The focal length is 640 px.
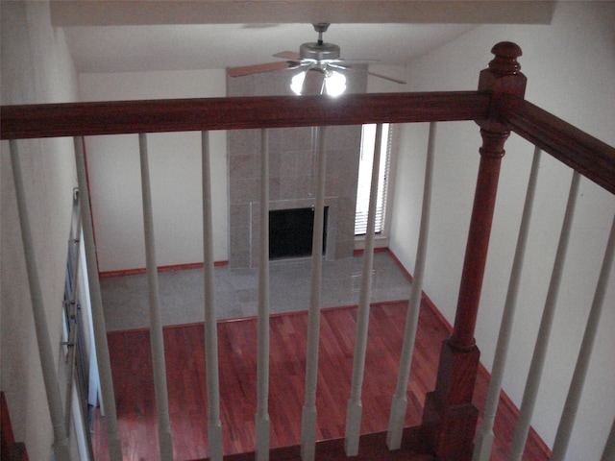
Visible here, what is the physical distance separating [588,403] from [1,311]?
146 inches

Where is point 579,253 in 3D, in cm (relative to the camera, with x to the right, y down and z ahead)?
(167, 14, 394)

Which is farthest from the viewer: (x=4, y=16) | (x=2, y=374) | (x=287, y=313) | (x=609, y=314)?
(x=287, y=313)

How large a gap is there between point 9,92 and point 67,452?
910 mm

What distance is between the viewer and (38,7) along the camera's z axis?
119 inches

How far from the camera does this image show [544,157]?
4223 millimetres

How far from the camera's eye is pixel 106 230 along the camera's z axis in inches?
249

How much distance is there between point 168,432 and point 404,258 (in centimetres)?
553

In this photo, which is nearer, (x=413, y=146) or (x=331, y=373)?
(x=331, y=373)

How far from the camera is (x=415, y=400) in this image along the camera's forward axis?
4.96m

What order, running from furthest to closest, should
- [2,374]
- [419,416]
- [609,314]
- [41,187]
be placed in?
1. [419,416]
2. [609,314]
3. [41,187]
4. [2,374]

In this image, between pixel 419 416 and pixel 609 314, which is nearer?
pixel 609 314

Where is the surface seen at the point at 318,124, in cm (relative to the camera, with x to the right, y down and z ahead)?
(2, -22, 130)

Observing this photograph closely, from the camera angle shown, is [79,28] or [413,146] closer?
[79,28]

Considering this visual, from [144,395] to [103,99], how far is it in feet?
8.36

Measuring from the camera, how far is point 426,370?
530 cm

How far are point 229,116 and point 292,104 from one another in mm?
129

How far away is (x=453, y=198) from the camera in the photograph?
18.6 feet

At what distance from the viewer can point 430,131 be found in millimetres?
1390

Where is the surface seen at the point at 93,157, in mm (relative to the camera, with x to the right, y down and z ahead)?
(-1993, -685, 5988)

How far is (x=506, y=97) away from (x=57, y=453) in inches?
49.0

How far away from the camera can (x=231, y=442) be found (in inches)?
177

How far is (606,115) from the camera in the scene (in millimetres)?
3723
